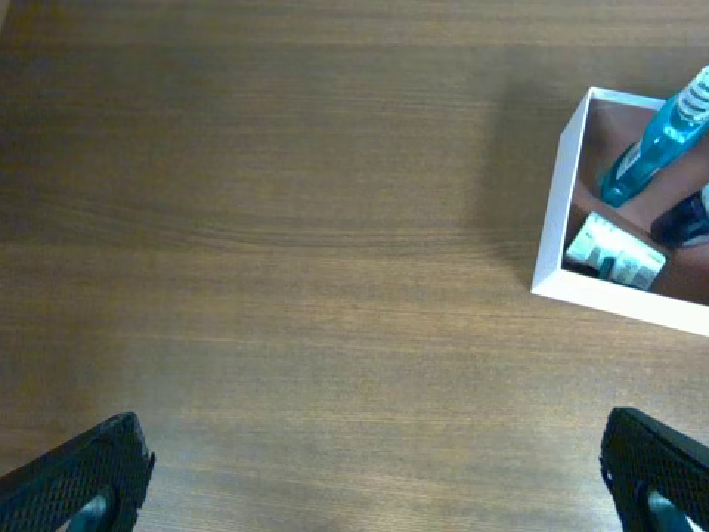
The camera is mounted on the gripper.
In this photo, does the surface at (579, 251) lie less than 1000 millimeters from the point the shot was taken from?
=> Yes
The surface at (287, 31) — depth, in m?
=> About 0.618 meters
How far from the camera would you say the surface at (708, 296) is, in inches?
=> About 18.5 inches
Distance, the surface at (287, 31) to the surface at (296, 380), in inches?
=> About 17.1 inches
